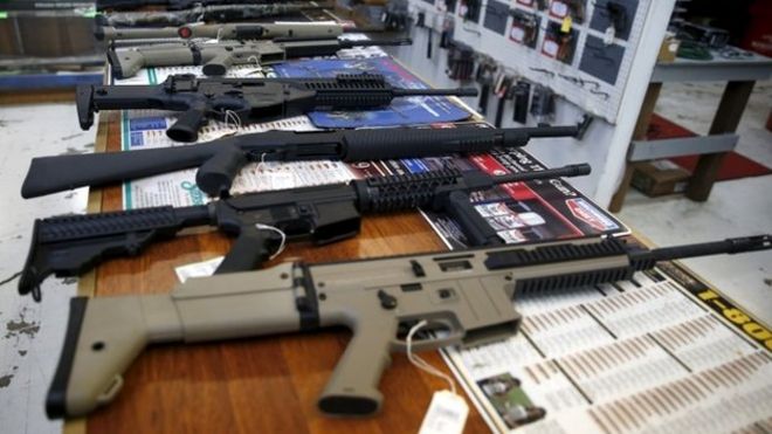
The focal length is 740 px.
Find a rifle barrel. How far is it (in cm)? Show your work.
Location: (545, 173)
Edge pixels: (493, 180), (590, 167)
Size in pixels = sqrt((590 - 493)**2 + (180 - 167)**2) = 98 px
Physical size ~ 16.2 cm
Depth = focal length * physical size / size in pixels = 740 * 16.2 / 98 = 122.3 cm
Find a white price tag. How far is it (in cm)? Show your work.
Location: (198, 269)
Edge pixels: (177, 275), (221, 261)
Size in pixels = sqrt((221 - 177)**2 + (275 - 261)**2) = 46 px
Physical size ~ 6.3 cm
Depth = focal length * physical size / size in pixels = 740 * 6.3 / 46 = 101.3 cm
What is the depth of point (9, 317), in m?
1.592
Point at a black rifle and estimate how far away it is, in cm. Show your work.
Location: (257, 215)
Edge pixels: (28, 257), (585, 173)
Size in pixels = sqrt((585 - 28)**2 + (257 - 173)**2) = 563 px
Physical size ~ 80.1 cm
Depth = focal length * physical size / size in pixels = 740 * 80.1 / 563 = 105.3 cm
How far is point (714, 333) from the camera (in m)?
0.959
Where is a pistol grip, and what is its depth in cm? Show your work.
Location: (359, 360)
Edge pixels: (347, 415), (372, 293)
Size in pixels = sqrt((372 - 347)**2 + (415 - 293)**2) = 125 px
Physical size ~ 13.9 cm
Depth = focal length * physical size / size in pixels = 740 * 13.9 / 125 = 82.3 cm
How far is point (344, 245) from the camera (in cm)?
108.2
